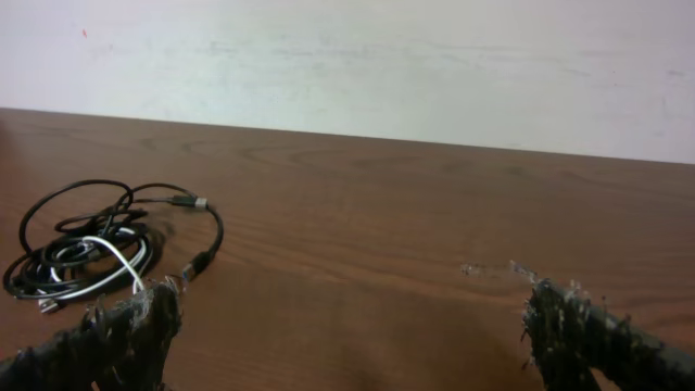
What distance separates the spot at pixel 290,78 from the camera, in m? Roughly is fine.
approx. 0.61 m

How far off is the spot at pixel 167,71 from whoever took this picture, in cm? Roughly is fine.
approx. 66 cm

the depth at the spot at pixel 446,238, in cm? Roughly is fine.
approx. 38 cm

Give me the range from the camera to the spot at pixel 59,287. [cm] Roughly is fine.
approx. 31 cm

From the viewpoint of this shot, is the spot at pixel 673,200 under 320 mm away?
no

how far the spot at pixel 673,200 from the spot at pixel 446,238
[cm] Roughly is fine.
approx. 31 cm

